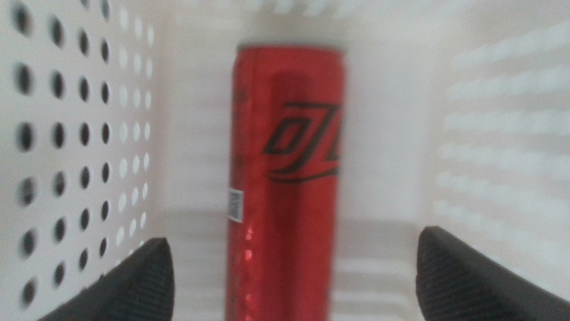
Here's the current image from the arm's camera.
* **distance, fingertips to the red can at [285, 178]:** 6.2 centimetres
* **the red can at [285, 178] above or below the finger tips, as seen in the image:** above
